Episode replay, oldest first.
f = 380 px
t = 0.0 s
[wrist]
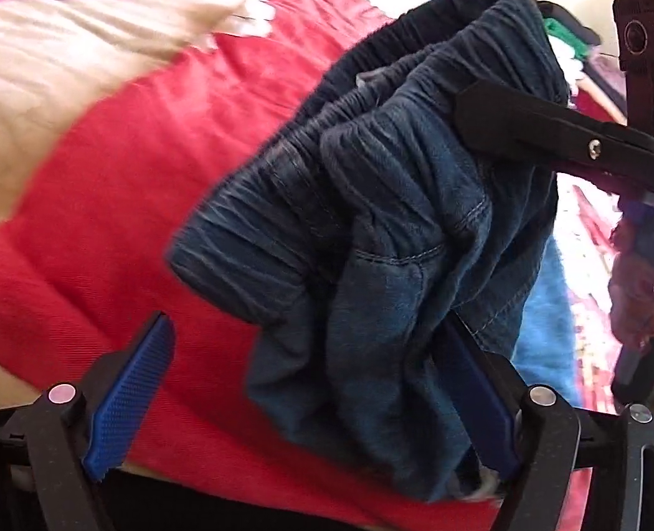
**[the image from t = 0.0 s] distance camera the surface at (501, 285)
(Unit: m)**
0.117

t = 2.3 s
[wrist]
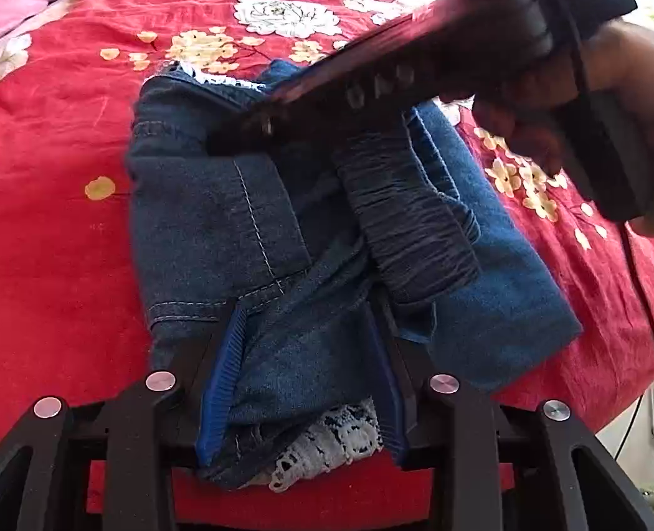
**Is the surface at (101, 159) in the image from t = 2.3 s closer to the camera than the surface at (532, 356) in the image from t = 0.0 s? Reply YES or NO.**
YES.

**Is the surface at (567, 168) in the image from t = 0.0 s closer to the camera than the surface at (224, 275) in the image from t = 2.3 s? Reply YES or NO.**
YES.

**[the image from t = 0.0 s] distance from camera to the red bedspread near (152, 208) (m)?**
0.155

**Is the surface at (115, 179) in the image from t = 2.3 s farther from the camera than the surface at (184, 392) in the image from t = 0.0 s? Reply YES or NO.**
YES.

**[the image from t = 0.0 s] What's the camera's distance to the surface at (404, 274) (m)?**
0.092

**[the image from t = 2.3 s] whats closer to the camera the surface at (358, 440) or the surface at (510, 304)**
surface at (358, 440)

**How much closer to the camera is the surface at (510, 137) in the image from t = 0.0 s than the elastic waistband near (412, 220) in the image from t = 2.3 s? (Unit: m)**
0.043

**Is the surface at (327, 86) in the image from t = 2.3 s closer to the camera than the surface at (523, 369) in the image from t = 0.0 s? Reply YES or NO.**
YES.

